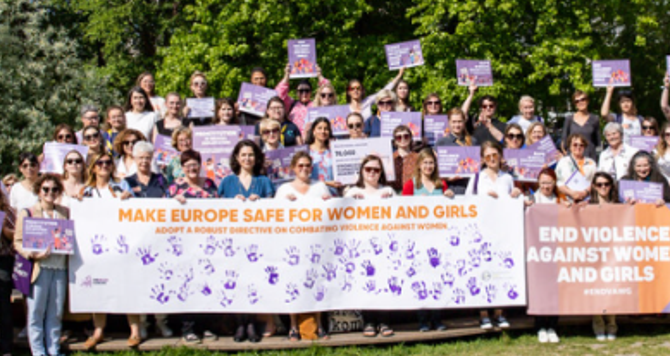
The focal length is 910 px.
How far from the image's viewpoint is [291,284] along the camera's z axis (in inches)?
364

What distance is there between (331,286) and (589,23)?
44.7 ft

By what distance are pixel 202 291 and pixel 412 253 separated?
7.03ft

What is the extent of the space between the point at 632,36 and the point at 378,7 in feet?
21.3

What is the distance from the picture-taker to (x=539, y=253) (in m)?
9.42

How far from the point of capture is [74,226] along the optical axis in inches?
367

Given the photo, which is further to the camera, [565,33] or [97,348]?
[565,33]

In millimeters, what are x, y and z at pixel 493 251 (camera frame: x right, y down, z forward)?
(1636, 766, 9316)

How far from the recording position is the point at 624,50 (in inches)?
872

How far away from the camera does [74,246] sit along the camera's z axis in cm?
933

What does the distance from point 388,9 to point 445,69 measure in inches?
142

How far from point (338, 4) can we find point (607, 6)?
19.8 feet

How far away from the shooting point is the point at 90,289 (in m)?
9.38

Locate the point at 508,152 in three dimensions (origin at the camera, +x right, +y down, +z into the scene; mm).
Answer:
(1996, -297, 10335)

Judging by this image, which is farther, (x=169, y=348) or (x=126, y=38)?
(x=126, y=38)

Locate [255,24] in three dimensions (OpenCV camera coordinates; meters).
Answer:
(-1.71, -3.34, 20.06)

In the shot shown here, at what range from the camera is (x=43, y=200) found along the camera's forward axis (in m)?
9.10

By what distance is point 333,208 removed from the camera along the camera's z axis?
30.2 feet

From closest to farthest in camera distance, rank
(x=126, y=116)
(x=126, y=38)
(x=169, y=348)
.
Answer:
(x=169, y=348) < (x=126, y=116) < (x=126, y=38)

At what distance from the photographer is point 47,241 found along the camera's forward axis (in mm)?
8963

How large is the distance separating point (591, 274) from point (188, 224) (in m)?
4.19

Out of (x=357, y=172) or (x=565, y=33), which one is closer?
(x=357, y=172)

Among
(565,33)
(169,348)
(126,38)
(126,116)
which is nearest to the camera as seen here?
(169,348)
